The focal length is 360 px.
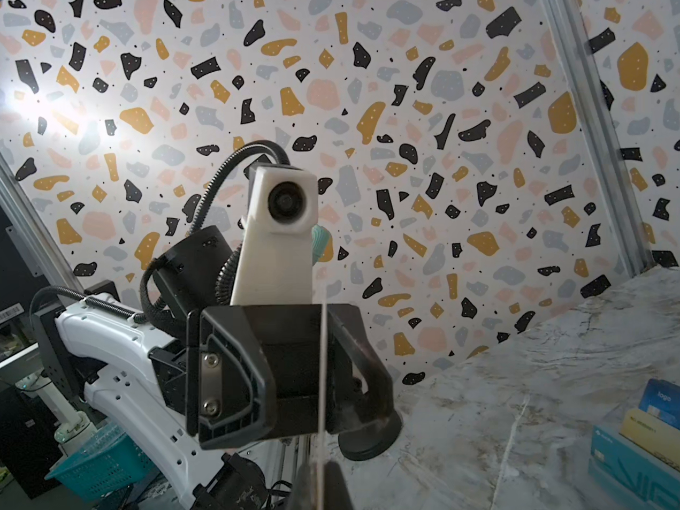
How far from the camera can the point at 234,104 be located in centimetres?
68.5

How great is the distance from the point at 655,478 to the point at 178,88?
826 millimetres

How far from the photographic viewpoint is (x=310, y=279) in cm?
21.6

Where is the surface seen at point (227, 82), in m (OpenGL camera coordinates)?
(-0.213, 0.298, -0.678)

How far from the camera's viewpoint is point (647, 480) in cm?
32.5

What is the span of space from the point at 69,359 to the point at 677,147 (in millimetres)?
892

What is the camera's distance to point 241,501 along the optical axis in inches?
15.96

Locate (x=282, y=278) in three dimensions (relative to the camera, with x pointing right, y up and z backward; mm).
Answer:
(-35, -13, -210)

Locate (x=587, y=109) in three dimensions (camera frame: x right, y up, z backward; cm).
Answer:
(43.4, 23.7, -67.9)

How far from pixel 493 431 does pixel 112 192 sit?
77.0 centimetres

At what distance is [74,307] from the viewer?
388 millimetres

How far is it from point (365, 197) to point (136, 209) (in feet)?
1.491

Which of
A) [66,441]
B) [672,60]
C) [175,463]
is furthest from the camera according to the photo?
[66,441]

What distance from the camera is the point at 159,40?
661mm

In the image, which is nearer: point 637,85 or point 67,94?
point 637,85

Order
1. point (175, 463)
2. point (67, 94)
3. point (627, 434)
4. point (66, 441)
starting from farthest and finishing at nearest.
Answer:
point (66, 441), point (67, 94), point (175, 463), point (627, 434)

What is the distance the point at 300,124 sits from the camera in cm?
69.5

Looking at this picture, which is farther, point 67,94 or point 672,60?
point 67,94

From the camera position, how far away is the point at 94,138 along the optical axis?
675 millimetres

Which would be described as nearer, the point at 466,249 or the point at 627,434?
the point at 627,434

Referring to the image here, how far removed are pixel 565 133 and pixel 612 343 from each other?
14.33 inches

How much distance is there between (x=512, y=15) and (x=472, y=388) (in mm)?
608

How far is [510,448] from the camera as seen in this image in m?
0.465
